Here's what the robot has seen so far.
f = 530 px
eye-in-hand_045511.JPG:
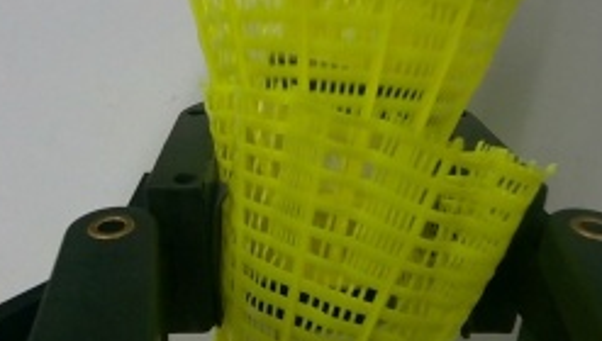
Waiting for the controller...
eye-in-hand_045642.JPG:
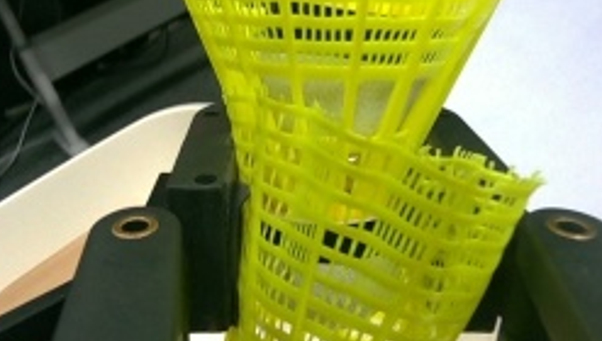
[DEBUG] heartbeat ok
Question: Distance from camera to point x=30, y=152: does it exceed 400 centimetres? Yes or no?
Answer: no

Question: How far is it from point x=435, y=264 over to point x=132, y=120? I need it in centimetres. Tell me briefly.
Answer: The 3D distance between point x=435, y=264 and point x=132, y=120 comes to 183 centimetres.

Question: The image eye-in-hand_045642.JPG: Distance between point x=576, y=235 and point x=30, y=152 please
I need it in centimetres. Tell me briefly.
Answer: Between point x=576, y=235 and point x=30, y=152, the distance is 196 centimetres.

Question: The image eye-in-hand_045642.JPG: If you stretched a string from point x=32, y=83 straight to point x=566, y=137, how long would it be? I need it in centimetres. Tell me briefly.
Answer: Point x=32, y=83 and point x=566, y=137 sit about 152 centimetres from each other.

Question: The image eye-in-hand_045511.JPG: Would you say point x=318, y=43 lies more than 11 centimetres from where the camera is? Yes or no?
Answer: no

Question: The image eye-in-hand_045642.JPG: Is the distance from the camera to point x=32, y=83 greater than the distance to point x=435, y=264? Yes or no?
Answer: yes

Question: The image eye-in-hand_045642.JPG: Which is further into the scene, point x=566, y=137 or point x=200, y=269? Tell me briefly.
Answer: Seen from the camera, of point x=566, y=137 and point x=200, y=269 the further one is point x=566, y=137.

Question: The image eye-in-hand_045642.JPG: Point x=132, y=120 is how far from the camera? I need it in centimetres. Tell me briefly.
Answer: Point x=132, y=120 lies at roughly 179 centimetres from the camera.

